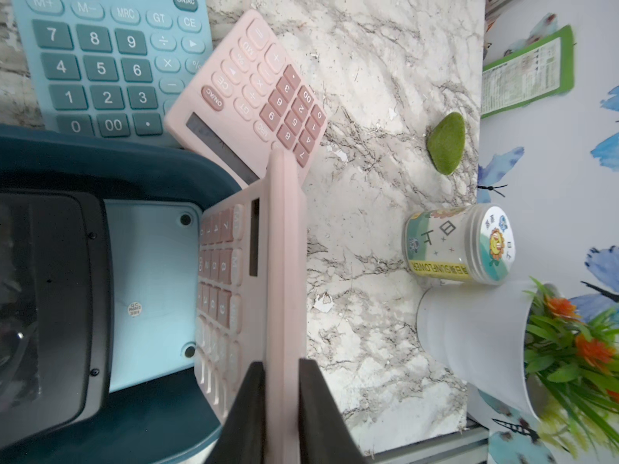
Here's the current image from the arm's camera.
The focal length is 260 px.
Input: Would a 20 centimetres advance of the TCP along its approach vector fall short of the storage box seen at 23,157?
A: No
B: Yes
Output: A
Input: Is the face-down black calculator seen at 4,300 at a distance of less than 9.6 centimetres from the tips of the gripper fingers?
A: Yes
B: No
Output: B
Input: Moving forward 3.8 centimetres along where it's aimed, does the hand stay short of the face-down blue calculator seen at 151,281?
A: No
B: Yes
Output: B
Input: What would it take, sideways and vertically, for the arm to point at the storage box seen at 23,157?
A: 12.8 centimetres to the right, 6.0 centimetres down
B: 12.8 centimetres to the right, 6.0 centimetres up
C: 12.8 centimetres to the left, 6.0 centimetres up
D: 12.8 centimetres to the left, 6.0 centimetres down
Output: C
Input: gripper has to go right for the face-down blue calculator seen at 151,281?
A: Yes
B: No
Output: B
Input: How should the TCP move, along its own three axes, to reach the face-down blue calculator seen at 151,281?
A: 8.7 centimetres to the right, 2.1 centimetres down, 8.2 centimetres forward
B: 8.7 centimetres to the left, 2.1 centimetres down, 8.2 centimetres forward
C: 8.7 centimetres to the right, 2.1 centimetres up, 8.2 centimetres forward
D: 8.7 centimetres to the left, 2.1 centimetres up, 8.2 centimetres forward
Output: B
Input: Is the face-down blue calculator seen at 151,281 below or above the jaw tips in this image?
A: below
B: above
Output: B
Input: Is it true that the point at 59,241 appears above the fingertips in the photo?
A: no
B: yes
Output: B
